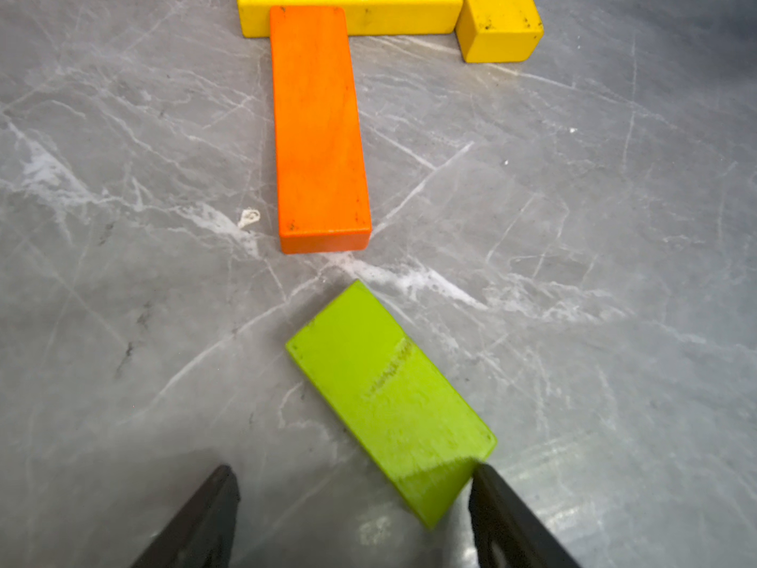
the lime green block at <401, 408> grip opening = 0.03 metres
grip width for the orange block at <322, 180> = 0.03 metres
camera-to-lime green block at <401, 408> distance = 0.10 metres
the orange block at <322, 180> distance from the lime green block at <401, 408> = 0.07 metres
